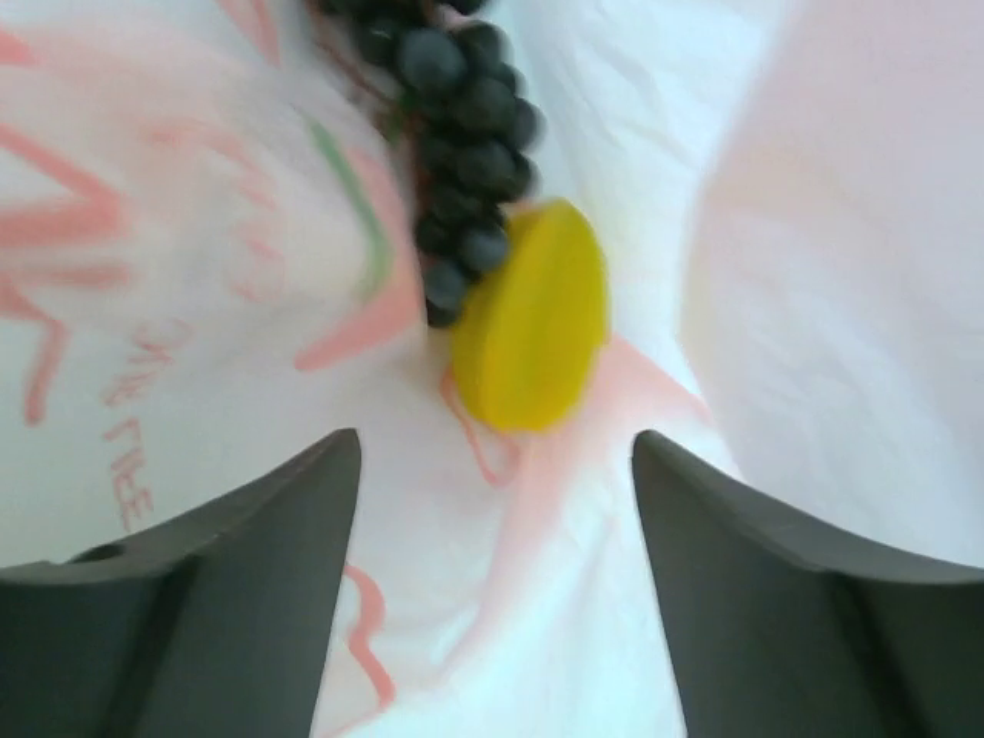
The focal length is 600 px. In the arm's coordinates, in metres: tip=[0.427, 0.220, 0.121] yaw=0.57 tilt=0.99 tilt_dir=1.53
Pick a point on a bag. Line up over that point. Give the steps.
Bag: pixel (800, 306)
Going straight down, the gripper lands at: (326, 393)
Gap right in the image: about 0.360 m
Gap up in the image: about 0.023 m
Image right, in the arm's axes = (cos(yaw), sin(yaw)) = (cos(0.57), sin(0.57)) = (0.842, 0.540)
Image up, in the arm's axes = (-sin(yaw), cos(yaw)) = (-0.540, 0.842)
Move = gap right * image right + gap up * image up = 0.360 * (0.842, 0.540) + 0.023 * (-0.540, 0.842) = (0.291, 0.214) m
Target = tip + move = (0.427, 0.220) + (0.291, 0.214) = (0.718, 0.434) m
Length of the move = sqrt(0.291^2 + 0.214^2) = 0.361 m
Lined up to begin with (within 0.02 m)? 0.361 >= 0.02, so no
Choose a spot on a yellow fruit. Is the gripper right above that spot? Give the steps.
Yellow fruit: pixel (529, 323)
Going straight down, the gripper lands at: (326, 393)
Gap right in the image: about 0.064 m
Gap up in the image: about 0.024 m
Image right, in the arm's axes = (cos(yaw), sin(yaw)) = (cos(0.57), sin(0.57)) = (0.842, 0.540)
Image up, in the arm's axes = (-sin(yaw), cos(yaw)) = (-0.540, 0.842)
Move = gap right * image right + gap up * image up = 0.064 * (0.842, 0.540) + 0.024 * (-0.540, 0.842) = (0.041, 0.055) m
Target = tip + move = (0.427, 0.220) + (0.041, 0.055) = (0.468, 0.275) m
Length of the move = sqrt(0.041^2 + 0.055^2) = 0.069 m
Lined up (within 0.02 m)? 0.069 >= 0.02, so no
